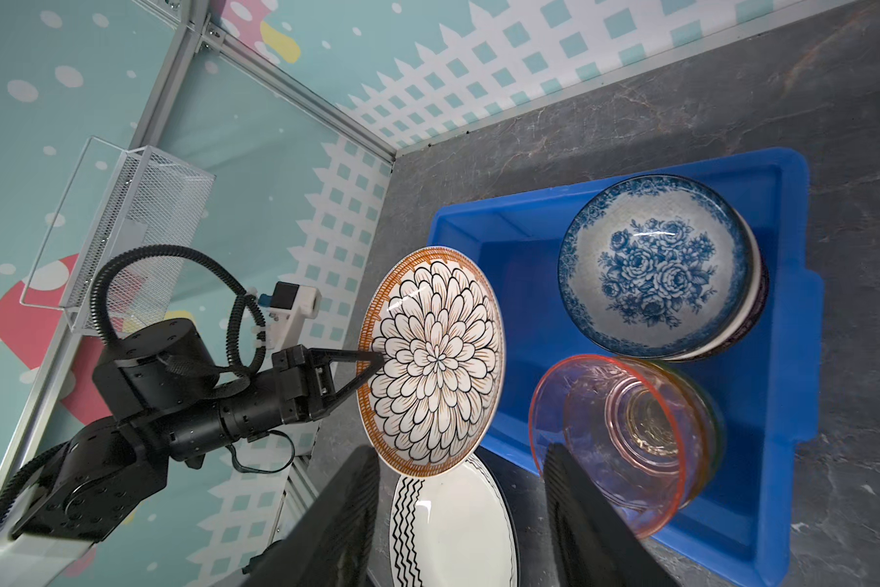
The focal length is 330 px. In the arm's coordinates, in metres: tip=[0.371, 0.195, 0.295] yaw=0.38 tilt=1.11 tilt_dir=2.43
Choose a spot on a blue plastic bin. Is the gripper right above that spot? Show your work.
Blue plastic bin: pixel (758, 492)
Where the gripper would land: (457, 468)
Error right in the image: about 0.051 m
Error up in the image: about -0.017 m
Image right, in the arm's axes = (cos(yaw), sin(yaw)) = (cos(0.38), sin(0.38)) = (0.929, 0.371)
Image up, in the arm's axes = (-sin(yaw), cos(yaw)) = (-0.371, 0.929)
Move = error right * image right + error up * image up = 0.051 * (0.929, 0.371) + (-0.017) * (-0.371, 0.929) = (0.054, 0.003) m
Target = tip + move = (0.371, 0.195) + (0.054, 0.003) = (0.425, 0.198) m
Distance to move = sqrt(0.054^2 + 0.003^2) = 0.054 m
Lined up (within 0.02 m)? 0.054 >= 0.02, so no
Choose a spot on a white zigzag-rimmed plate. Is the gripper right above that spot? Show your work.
White zigzag-rimmed plate: pixel (451, 541)
Where the gripper would land: (457, 468)
Error right in the image: about -0.268 m
Error up in the image: about -0.089 m
Image right, in the arm's axes = (cos(yaw), sin(yaw)) = (cos(0.38), sin(0.38)) = (0.929, 0.371)
Image up, in the arm's axes = (-sin(yaw), cos(yaw)) = (-0.371, 0.929)
Move = error right * image right + error up * image up = -0.268 * (0.929, 0.371) + (-0.089) * (-0.371, 0.929) = (-0.216, -0.182) m
Target = tip + move = (0.371, 0.195) + (-0.216, -0.182) = (0.155, 0.013) m
Distance to move = sqrt((-0.216)^2 + (-0.182)^2) = 0.282 m
Lined up (within 0.02 m)? 0.282 >= 0.02, so no
